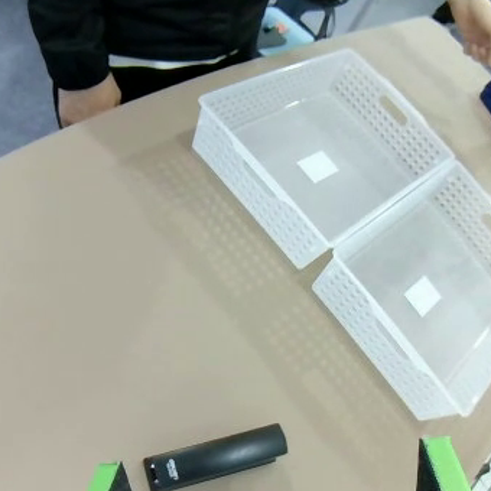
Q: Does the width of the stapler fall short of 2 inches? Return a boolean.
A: True
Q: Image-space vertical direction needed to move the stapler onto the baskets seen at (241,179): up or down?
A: Up.
